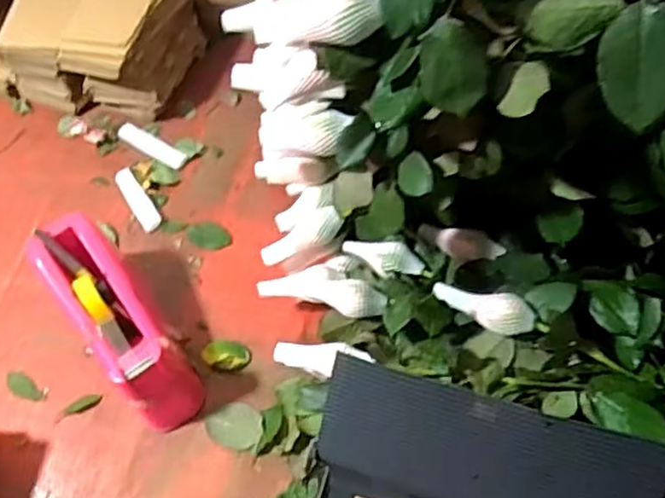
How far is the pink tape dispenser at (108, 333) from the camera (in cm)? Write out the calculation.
Edge pixels: (53, 222), (185, 423)
Actual span ≈ 22.8 cm
Span in the image = √((185 - 53)² + (423 - 222)²) = 240 px
Focal length ≈ 660 px
Depth = focal length × actual span / span in the image = 660 × 22.8 / 240 = 62.7 cm
